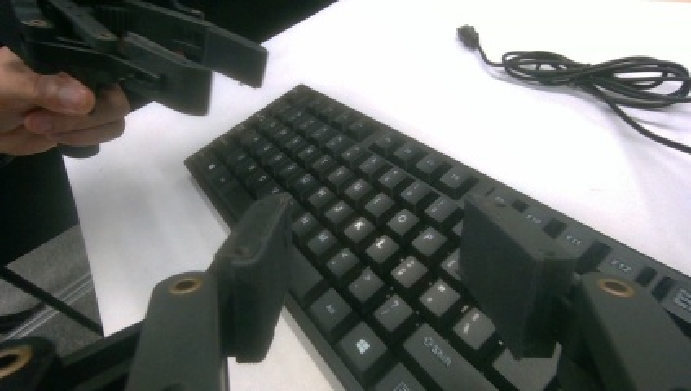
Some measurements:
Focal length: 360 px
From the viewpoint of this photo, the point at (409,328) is 152 mm away.
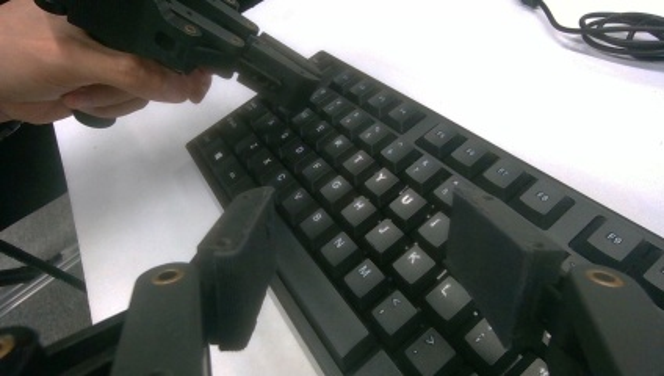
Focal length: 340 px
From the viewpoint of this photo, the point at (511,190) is 150 mm away.
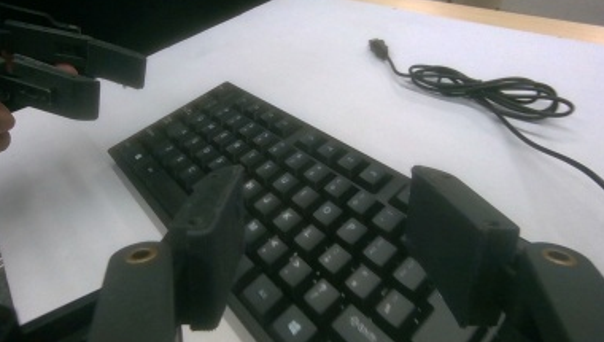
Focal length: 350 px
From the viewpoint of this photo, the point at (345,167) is 225 mm away.
